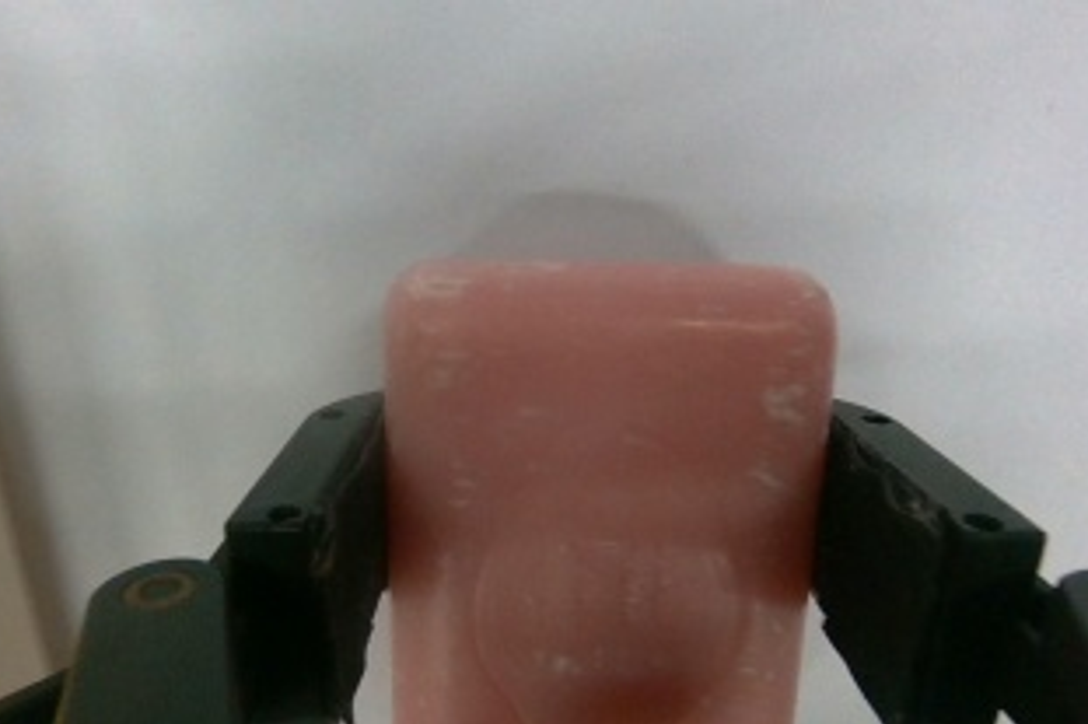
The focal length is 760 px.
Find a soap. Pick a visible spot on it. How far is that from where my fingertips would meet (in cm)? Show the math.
Where the fingertips would meet: pixel (576, 463), depth ≈ 11.2 cm
Soap: pixel (610, 540), depth ≈ 8.0 cm
Ahead = object depth - fingertip depth = 8.0 - 11.2 = -3.2 cm
Right of the fingertips ≈ 0.1 cm
Down from the fingertips ≈ 0.6 cm
Distance = √(ahead² + right² + down²) = √((-3.2)² + 0.1² + 0.6²) = 3.3 cm
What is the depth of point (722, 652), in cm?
8.2
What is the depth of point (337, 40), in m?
0.101
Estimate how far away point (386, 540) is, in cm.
8.5
